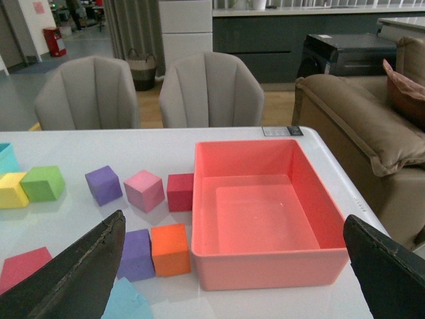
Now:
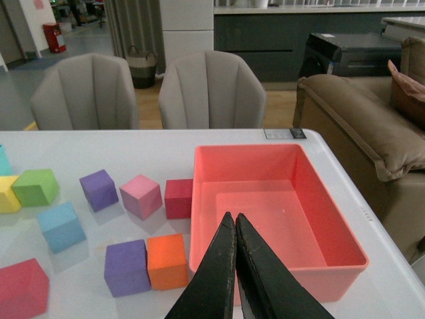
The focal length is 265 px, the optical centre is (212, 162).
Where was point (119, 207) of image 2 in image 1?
[123, 201]
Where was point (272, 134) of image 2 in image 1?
[270, 131]
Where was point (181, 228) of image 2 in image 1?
[183, 220]
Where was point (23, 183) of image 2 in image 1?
[31, 179]
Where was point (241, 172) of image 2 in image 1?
[240, 167]
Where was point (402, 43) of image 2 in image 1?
[397, 43]
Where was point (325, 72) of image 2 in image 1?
[322, 72]
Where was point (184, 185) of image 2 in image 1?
[185, 179]
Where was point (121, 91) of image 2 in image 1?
[123, 92]
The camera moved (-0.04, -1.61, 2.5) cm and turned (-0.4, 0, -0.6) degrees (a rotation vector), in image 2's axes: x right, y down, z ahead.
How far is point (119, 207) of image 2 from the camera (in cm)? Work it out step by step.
In image 1: (123, 201)
Lens distortion: small
Corrected for the turn = (123, 201) rotated by (0.4, 0, 0.6) degrees = (123, 198)
Parallax in y = 198 - 207 = -9 px, too small to triangulate
Depth ~ 58.2 cm
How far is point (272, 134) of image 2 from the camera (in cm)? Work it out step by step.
In image 1: (270, 131)
Lens distortion: small
Corrected for the turn = (270, 131) rotated by (0.4, 0, 0.6) degrees = (270, 130)
Parallax in y = 130 - 134 = -4 px, too small to triangulate
Depth ~ 86.7 cm
